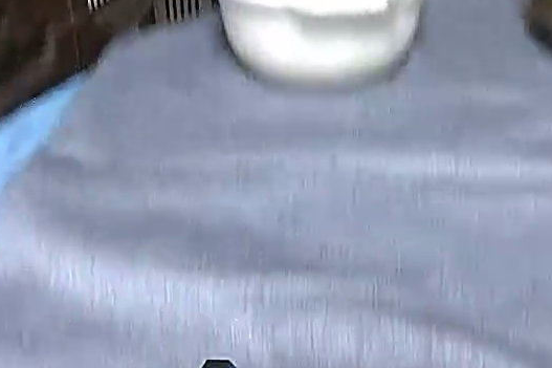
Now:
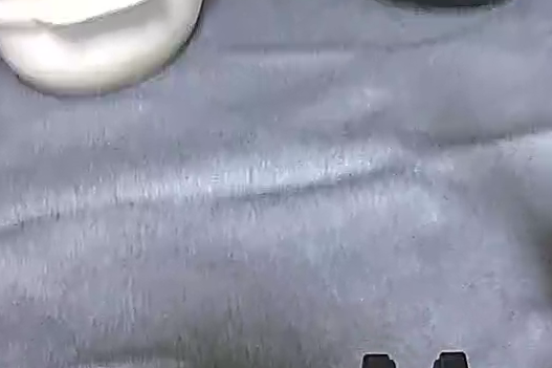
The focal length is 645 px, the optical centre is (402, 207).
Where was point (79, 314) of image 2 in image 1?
[294, 242]
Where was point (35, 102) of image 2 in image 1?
[255, 87]
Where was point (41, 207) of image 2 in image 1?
[262, 160]
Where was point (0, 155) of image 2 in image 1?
[223, 118]
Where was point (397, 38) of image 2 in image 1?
out of view
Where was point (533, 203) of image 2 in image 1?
out of view
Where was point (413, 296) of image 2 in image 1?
out of view
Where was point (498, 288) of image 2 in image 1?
out of view
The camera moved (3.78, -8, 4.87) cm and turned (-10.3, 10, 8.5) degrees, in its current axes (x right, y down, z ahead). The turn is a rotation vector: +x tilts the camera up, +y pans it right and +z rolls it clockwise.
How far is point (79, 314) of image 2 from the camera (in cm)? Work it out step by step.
Same point in image 1: (294, 242)
Lens distortion: too large to triangulate
Depth ≈ 28.0 cm
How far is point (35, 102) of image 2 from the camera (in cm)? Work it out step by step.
Same point in image 1: (255, 87)
Lens distortion: too large to triangulate
Depth ≈ 37.8 cm
